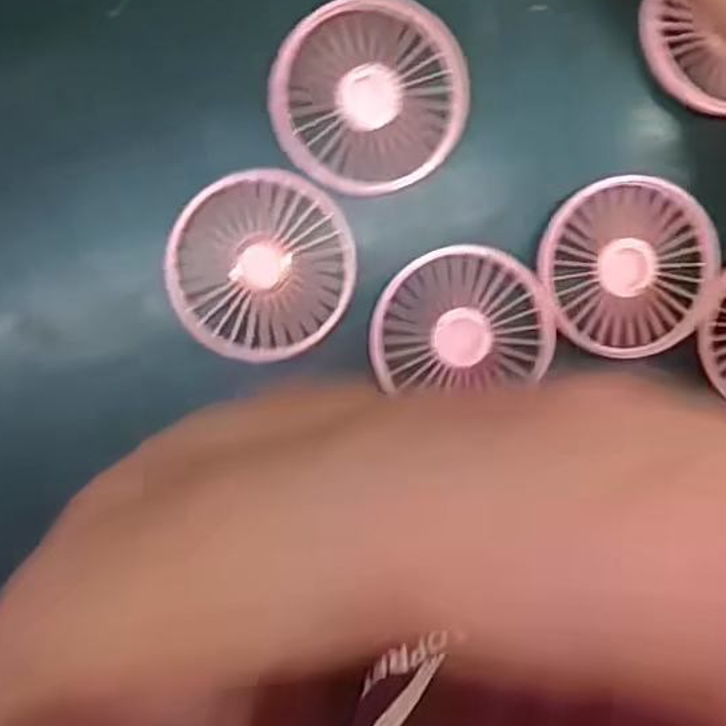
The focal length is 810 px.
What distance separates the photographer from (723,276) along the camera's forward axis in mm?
403

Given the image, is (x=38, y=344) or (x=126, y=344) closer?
(x=38, y=344)

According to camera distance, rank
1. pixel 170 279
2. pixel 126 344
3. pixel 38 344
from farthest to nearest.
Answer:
pixel 126 344 → pixel 38 344 → pixel 170 279

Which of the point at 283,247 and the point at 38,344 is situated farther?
the point at 38,344

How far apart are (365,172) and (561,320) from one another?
121mm

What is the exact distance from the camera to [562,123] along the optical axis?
39.7cm

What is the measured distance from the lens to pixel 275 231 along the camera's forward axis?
0.384 metres

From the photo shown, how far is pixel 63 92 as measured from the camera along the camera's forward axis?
1.483 ft

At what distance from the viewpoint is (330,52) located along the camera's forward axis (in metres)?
0.377

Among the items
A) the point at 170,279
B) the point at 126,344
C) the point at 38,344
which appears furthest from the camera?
the point at 126,344

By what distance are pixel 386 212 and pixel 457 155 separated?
0.045 m

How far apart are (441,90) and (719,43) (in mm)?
139

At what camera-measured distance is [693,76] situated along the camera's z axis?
391 millimetres

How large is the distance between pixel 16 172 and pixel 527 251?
27.2cm

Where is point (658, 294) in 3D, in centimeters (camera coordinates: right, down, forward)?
(15.0, -3.5, 40.7)

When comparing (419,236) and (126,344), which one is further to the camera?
(126,344)

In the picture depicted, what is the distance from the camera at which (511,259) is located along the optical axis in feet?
1.311

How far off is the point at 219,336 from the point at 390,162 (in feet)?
0.387

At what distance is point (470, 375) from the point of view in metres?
0.406

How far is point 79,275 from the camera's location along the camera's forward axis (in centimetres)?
45.0

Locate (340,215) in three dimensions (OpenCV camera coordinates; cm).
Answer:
(-1.1, -7.1, 38.4)

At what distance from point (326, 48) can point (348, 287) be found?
112 millimetres

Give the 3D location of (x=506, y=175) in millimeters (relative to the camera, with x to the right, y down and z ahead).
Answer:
(71, -93, 397)
